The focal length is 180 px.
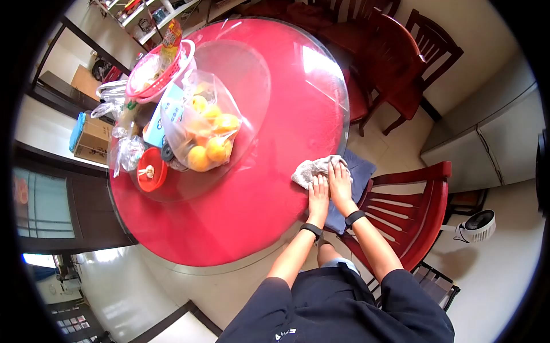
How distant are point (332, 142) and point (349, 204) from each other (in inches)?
8.86

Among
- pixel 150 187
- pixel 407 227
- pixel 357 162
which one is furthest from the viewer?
pixel 357 162

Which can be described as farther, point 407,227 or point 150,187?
point 150,187

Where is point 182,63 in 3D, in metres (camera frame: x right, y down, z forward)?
(-0.412, -0.462, 0.547)

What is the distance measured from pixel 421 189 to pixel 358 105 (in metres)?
0.709

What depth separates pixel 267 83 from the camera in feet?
2.028

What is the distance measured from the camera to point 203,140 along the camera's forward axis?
519 mm

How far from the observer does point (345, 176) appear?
519 mm

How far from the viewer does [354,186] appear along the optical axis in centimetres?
81.1

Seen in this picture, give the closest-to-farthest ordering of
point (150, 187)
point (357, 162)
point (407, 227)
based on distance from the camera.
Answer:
point (407, 227) < point (150, 187) < point (357, 162)

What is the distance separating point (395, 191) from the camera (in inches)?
23.62

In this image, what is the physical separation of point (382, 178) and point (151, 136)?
95.4 cm

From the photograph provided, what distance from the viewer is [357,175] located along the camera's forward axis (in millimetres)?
803

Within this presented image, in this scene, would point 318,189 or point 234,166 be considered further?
point 234,166

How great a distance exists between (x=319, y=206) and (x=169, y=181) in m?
0.582

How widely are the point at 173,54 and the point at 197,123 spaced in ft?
1.340

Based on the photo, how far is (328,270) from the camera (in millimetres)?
521

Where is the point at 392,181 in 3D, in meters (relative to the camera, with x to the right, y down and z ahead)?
(0.471, 0.030, 0.642)

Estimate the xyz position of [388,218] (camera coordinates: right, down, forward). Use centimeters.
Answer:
(41.6, 17.1, 57.8)

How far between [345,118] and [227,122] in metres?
0.408

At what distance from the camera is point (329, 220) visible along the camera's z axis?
0.798m

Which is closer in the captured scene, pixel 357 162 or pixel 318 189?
pixel 318 189

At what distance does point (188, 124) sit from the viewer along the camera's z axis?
1.352ft
